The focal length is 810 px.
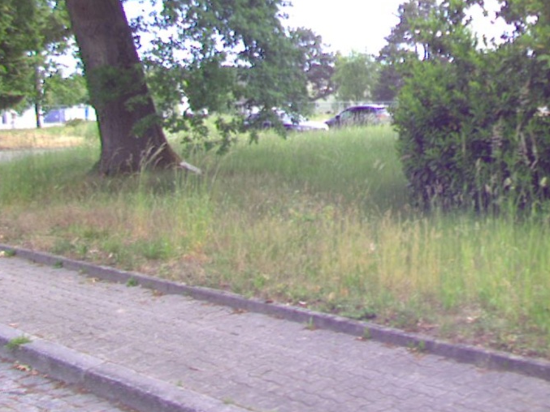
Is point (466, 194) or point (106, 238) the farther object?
point (466, 194)

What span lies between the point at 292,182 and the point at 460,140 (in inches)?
221

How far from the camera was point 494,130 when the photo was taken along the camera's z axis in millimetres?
9551

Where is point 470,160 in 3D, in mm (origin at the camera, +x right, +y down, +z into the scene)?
(2389, -527, 9686)

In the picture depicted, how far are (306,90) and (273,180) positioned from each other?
173 centimetres

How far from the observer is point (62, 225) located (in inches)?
387

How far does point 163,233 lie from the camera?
29.0ft

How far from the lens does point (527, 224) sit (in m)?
8.05

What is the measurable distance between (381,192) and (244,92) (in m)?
2.63

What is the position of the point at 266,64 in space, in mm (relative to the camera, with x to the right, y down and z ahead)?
(-133, -2236, 13135)

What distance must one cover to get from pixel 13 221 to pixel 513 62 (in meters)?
6.33

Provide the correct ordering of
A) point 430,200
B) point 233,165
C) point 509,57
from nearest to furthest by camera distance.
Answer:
point 509,57, point 430,200, point 233,165

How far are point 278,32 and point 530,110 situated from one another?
20.7 ft

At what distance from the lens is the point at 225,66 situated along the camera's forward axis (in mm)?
11929

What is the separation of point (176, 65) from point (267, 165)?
173 inches

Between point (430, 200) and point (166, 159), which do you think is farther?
point (166, 159)

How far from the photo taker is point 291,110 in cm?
1338

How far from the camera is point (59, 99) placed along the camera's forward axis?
58041 millimetres

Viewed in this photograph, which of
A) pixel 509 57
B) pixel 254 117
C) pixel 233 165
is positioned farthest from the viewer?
pixel 233 165

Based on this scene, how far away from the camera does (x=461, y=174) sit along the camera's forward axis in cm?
989

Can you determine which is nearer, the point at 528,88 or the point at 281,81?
the point at 528,88

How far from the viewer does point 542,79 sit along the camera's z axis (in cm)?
970

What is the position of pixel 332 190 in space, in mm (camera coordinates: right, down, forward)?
(941, -231, 13080)
